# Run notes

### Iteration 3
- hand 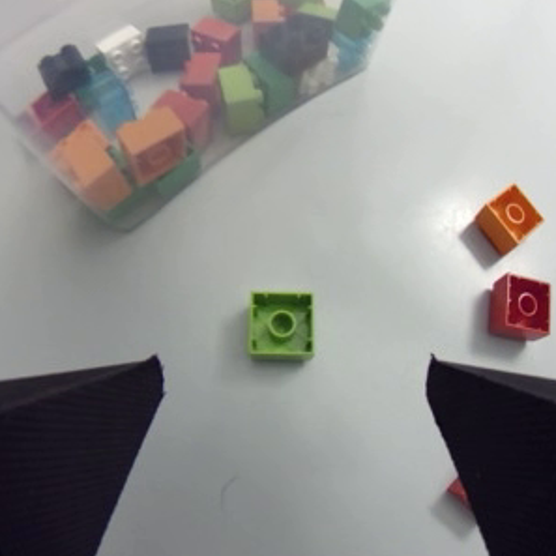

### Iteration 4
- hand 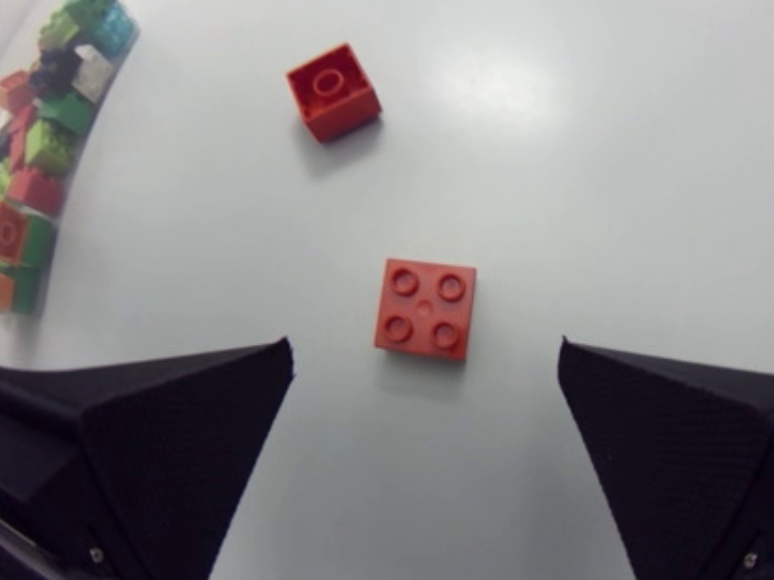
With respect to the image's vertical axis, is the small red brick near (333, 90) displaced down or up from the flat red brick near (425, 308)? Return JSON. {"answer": "up"}
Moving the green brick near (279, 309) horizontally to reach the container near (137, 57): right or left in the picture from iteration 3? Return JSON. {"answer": "left"}
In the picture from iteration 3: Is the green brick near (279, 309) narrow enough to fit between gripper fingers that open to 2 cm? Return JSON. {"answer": false}
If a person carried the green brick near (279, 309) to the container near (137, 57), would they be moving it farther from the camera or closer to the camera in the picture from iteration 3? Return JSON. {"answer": "closer"}
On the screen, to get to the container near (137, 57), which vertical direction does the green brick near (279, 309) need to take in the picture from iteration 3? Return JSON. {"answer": "up"}
